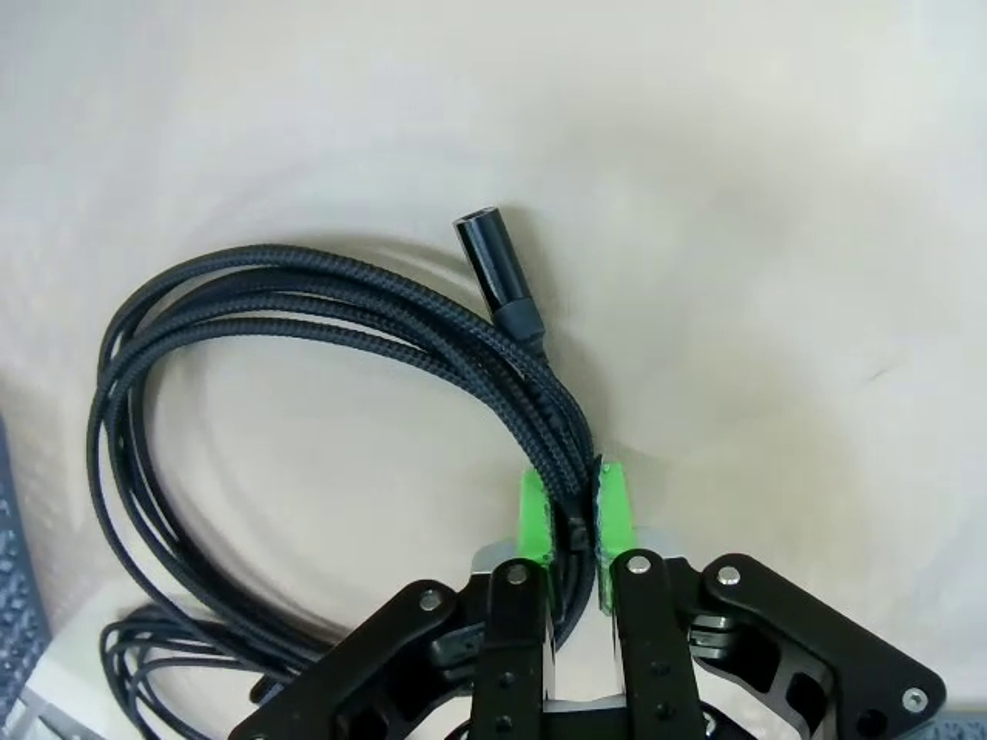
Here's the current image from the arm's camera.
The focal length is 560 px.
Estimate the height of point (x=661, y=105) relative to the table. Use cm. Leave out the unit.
0.0
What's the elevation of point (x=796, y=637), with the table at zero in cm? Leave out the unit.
8.0
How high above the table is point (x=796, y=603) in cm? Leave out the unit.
7.2
